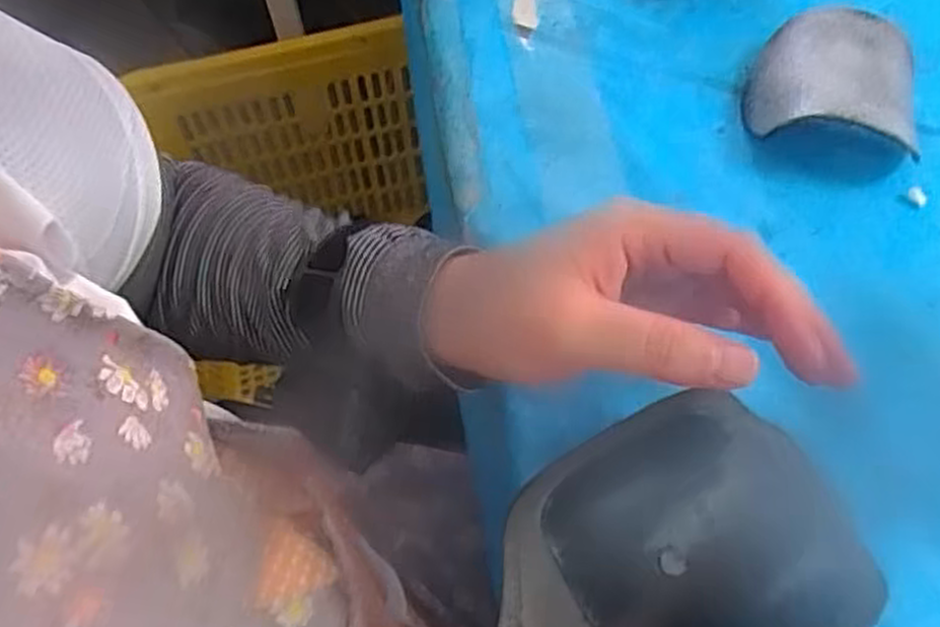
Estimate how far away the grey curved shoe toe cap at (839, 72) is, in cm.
43.4
